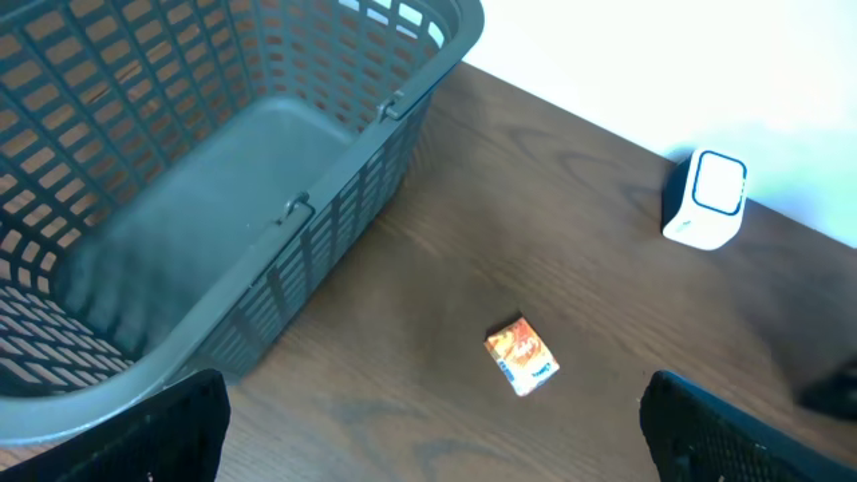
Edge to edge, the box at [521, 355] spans two inches.
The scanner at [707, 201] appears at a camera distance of twenty-three inches.
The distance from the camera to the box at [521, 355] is nineteen inches.
